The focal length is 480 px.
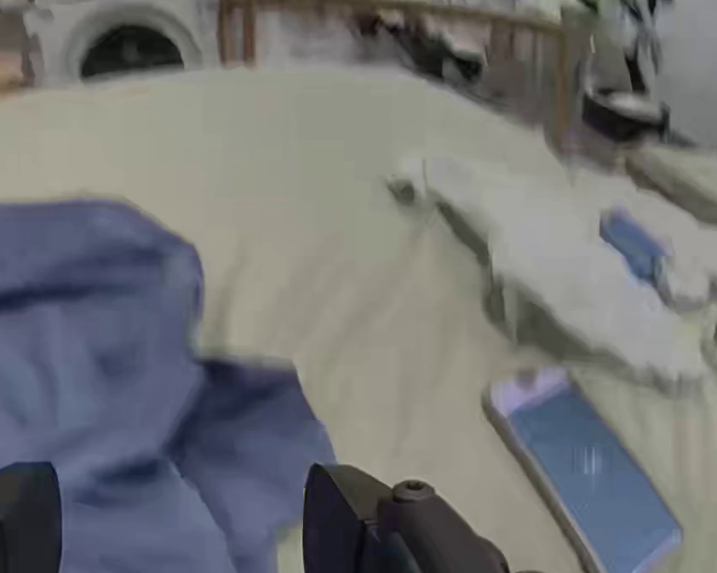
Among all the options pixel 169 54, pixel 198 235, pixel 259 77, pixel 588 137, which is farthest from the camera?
pixel 588 137

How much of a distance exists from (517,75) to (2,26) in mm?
4449

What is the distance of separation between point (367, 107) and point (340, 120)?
0.351ft

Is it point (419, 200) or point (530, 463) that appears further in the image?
point (419, 200)

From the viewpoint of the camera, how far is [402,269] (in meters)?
0.41

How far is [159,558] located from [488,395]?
222 mm

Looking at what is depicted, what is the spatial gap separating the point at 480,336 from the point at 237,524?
224 millimetres

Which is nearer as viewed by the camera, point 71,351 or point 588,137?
point 71,351

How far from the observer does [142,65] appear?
1344 mm

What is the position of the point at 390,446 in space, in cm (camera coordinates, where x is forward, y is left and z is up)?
(27.3, -2.2, -9.0)

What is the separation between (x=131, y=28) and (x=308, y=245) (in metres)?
1.30

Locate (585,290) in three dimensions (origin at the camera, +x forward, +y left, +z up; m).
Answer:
(0.369, -0.182, -0.005)

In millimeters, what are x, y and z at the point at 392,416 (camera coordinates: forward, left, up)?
(291, -24, -77)

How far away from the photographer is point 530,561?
0.758 ft

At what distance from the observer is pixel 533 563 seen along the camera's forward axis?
231mm

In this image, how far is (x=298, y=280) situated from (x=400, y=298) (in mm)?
81

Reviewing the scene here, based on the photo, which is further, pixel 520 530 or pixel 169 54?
pixel 169 54

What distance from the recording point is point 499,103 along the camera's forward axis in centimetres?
382.3

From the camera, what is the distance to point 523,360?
0.35 metres

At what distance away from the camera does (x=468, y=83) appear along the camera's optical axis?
416.2 centimetres

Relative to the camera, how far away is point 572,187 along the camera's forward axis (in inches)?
24.27

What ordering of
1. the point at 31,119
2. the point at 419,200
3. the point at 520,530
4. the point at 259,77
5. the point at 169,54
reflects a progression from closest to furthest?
the point at 520,530 → the point at 419,200 → the point at 31,119 → the point at 259,77 → the point at 169,54

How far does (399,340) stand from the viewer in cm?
34.4
